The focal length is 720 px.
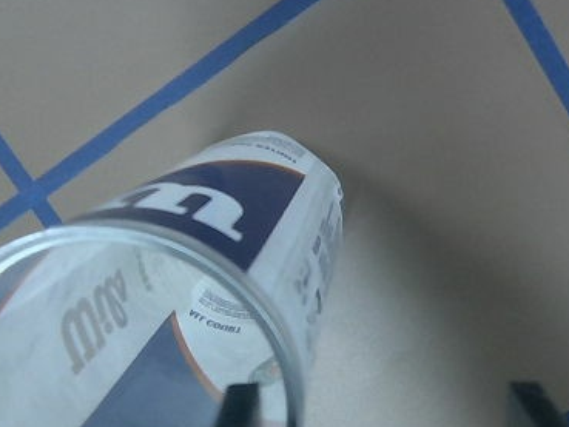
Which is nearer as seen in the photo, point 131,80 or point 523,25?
point 523,25

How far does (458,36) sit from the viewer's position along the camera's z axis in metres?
0.318

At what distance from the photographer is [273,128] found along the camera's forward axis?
1.119 feet

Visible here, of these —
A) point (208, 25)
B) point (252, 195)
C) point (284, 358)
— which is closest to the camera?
point (284, 358)

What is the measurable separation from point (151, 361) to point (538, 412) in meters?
0.133

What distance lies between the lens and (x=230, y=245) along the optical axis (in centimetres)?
15.3

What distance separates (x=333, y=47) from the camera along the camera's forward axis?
32.9 cm

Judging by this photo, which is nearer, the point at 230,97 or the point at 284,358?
the point at 284,358

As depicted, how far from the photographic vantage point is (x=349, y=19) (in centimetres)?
32.5

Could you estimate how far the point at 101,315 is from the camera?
0.711 feet

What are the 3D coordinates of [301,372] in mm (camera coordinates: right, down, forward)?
(3, 33, 148)

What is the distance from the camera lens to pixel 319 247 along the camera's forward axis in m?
0.212

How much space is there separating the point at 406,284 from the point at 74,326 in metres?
0.183

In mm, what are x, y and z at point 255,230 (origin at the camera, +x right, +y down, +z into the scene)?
(-7, 4, 169)

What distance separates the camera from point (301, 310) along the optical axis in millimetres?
164

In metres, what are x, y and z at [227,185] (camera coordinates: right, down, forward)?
(-0.015, -0.007, 0.193)

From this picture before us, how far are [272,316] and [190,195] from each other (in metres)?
0.044

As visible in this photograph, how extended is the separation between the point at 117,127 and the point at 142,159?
19mm

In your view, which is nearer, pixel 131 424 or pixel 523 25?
pixel 131 424

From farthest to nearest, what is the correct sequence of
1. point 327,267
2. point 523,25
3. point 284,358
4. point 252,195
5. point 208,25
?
point 208,25, point 523,25, point 327,267, point 252,195, point 284,358

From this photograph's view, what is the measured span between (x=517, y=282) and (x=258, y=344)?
0.477 feet

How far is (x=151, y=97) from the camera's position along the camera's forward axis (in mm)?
349
